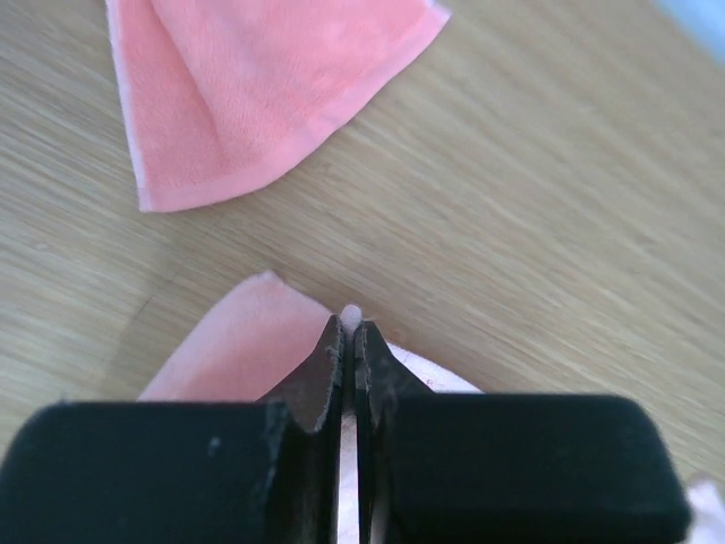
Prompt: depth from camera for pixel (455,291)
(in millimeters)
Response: approx. 313 mm

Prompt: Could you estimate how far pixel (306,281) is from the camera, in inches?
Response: approx. 11.2 in

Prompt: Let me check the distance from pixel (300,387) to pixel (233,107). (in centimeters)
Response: approx. 20.0 cm

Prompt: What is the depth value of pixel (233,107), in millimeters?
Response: approx. 242 mm

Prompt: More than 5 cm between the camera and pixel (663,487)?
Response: no

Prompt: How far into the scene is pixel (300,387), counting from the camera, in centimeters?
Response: approx. 8.7 cm

